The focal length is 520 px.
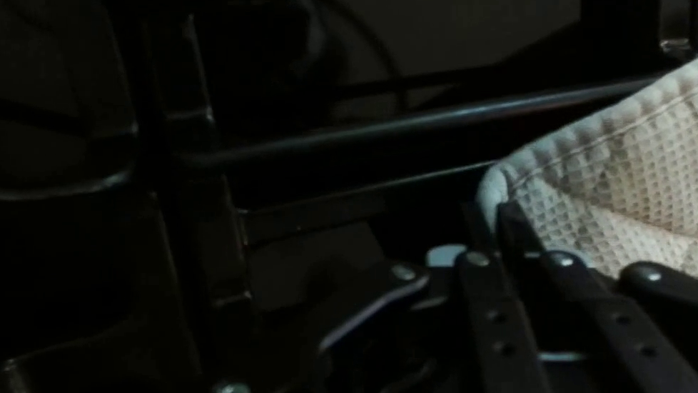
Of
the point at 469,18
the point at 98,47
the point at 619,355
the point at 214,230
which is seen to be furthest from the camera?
the point at 469,18

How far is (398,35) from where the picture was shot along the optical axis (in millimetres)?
205

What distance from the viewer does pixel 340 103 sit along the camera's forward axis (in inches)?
8.12

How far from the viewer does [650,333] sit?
0.089 metres

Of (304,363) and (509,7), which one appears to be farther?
(509,7)

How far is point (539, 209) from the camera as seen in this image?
0.165 meters

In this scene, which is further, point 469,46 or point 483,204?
point 469,46

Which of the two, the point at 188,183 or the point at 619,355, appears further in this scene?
the point at 188,183

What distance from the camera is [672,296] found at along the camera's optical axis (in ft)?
0.347

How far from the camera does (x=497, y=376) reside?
0.078 m

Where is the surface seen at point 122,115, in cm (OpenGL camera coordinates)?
(-6.9, 2.5, -16.6)

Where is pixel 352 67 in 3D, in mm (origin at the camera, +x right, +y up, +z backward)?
(2, 50, -204)

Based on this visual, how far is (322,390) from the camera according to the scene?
0.092 m

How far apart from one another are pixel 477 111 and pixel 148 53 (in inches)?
4.04

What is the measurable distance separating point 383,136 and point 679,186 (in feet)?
0.348

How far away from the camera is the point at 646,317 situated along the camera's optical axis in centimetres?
9.2

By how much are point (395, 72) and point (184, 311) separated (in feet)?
0.391

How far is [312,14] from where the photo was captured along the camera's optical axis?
7.64 inches

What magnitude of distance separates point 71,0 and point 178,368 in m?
0.125

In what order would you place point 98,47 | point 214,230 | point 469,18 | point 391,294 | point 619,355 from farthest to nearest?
point 469,18 → point 214,230 → point 98,47 → point 391,294 → point 619,355

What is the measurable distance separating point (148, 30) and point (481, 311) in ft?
0.420

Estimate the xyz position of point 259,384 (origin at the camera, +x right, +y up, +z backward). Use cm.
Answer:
(-1.5, -3.1, -8.9)
